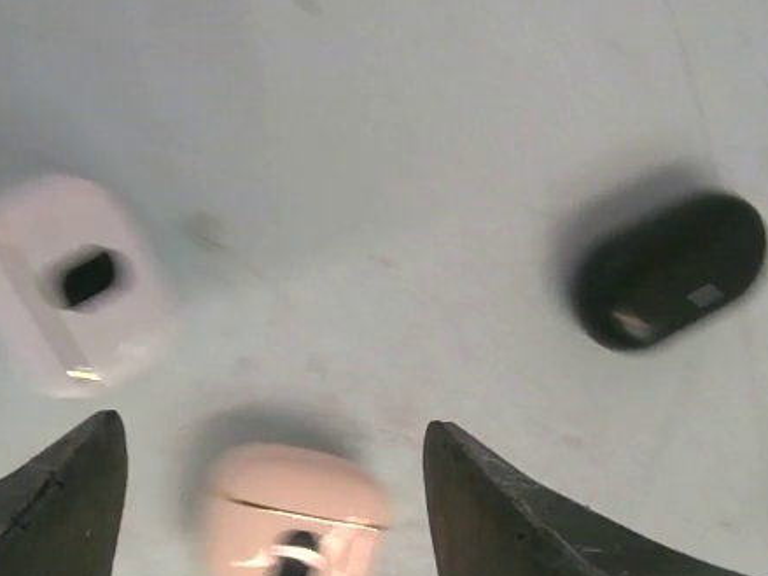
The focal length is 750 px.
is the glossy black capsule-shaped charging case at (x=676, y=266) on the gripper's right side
yes

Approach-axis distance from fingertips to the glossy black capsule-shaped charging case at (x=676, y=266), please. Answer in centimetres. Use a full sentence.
Projected onto the approach axis, the distance from the fingertips to the glossy black capsule-shaped charging case at (x=676, y=266) comes to 8 cm.

